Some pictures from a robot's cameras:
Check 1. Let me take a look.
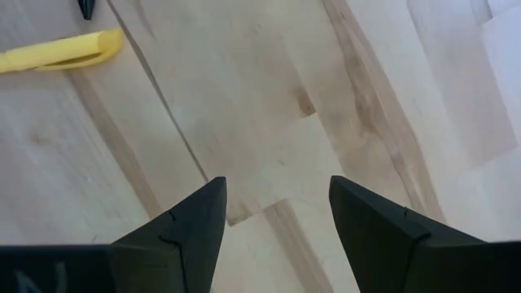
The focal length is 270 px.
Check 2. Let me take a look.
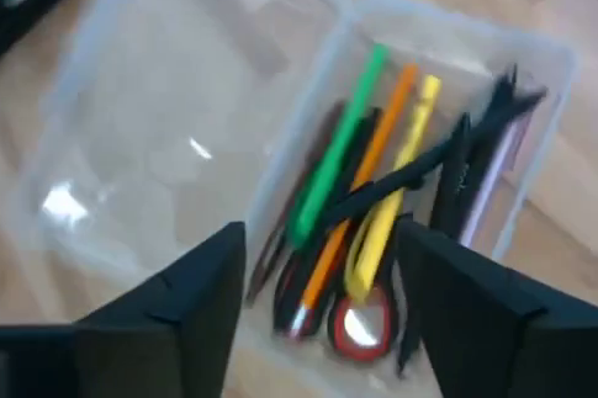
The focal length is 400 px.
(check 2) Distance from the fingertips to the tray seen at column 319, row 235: 119 mm.
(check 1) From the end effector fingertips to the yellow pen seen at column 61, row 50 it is 150 mm.
